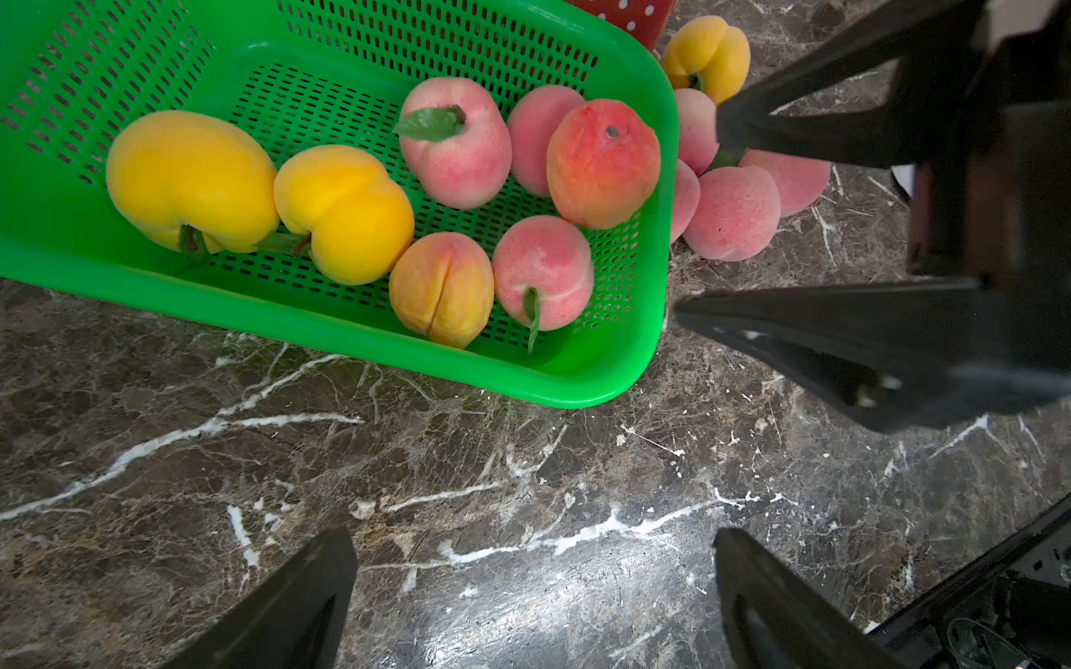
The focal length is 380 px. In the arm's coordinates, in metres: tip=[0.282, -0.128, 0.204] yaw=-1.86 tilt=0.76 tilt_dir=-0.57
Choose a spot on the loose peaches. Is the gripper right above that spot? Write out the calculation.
Loose peaches: at (733, 215)
Going straight down, the gripper lands at: (466, 474)
Error right in the image ≈ 0.207 m
Error up in the image ≈ 0.191 m
Image right, in the arm's axes = (cos(yaw), sin(yaw)) = (cos(-1.86), sin(-1.86)) = (-0.285, -0.958)
Image up, in the arm's axes = (-sin(yaw), cos(yaw)) = (0.958, -0.285)
Move = error right * image right + error up * image up = 0.207 * (-0.285, -0.958) + 0.191 * (0.958, -0.285) = (0.124, -0.253) m
Goal = tip + move = (0.282, -0.128) + (0.124, -0.253) = (0.406, -0.381) m
Distance to move = sqrt(0.124^2 + (-0.253)^2) = 0.282 m
Lined up (within 0.02 m)? 0.282 >= 0.02, so no
